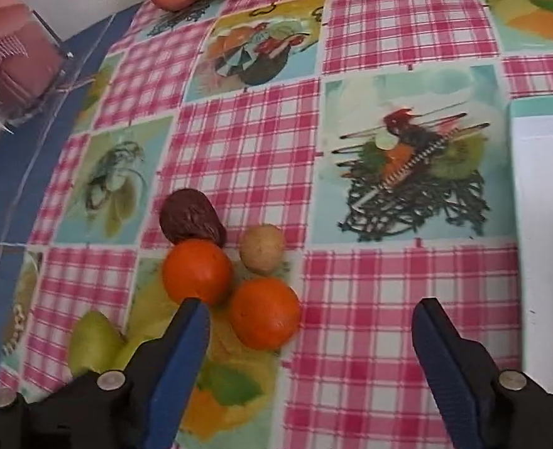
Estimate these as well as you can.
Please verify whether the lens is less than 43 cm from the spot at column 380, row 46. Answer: yes
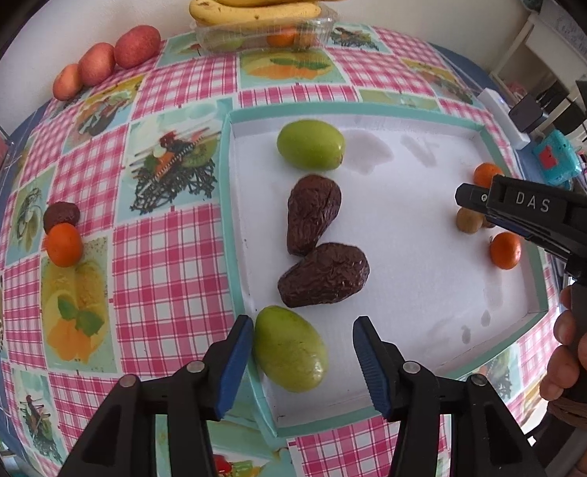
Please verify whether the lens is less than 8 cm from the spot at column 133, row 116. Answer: no
